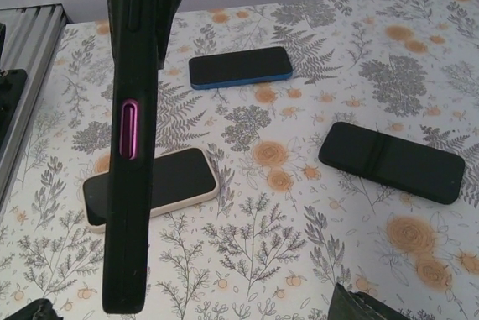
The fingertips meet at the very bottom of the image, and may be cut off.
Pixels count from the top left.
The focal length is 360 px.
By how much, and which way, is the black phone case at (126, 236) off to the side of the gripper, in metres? About 0.021 metres to the left.
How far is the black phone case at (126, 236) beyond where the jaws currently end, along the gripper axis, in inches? Estimated 0.4 inches.
